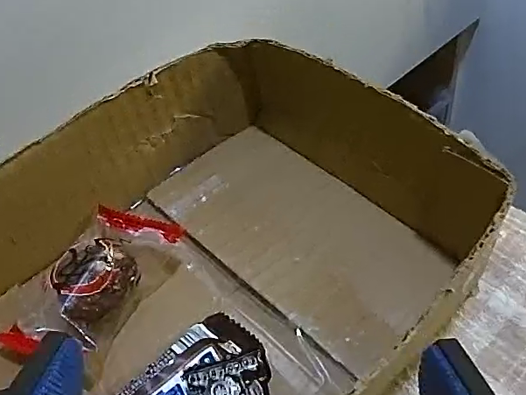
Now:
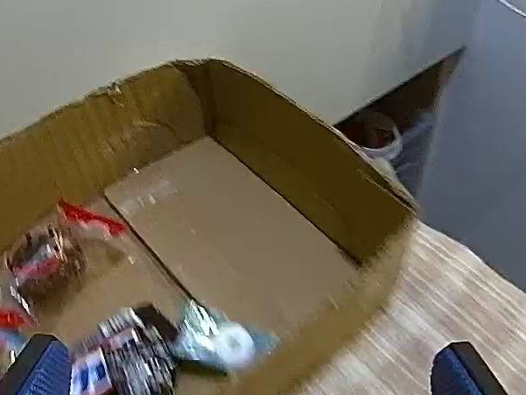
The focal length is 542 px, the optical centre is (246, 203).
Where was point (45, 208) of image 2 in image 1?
[83, 217]
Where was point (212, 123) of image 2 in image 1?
[255, 110]
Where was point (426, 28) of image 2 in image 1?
[444, 2]
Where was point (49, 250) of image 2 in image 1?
[99, 264]
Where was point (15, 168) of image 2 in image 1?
[48, 176]
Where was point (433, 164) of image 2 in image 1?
hidden
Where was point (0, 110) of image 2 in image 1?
[21, 115]
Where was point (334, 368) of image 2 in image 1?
hidden
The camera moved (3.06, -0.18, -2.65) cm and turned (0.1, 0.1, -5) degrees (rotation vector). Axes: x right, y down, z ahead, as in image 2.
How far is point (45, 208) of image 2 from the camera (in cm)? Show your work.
Match in image 1: (83, 217)
Lens distortion: too large to triangulate
Depth ≈ 29.0 cm
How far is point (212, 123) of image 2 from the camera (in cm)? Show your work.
Match in image 1: (255, 110)
Lens distortion: small
Without the rotation = (255, 110) rotated by (-0.1, -0.1, 5) degrees = (262, 112)
Disparity in x = 262 − 212 = 50 px
Pixels from centre = 262 − 246 = 16 px
Depth = (focal length × move right − pixels from centre × move ahead) / disparity = (542 × 3.06 − 16 × (-2.65)) / 50 = (1658.52 − (-42.4)) / 50 = 1700.92 / 50 = 34.0 cm
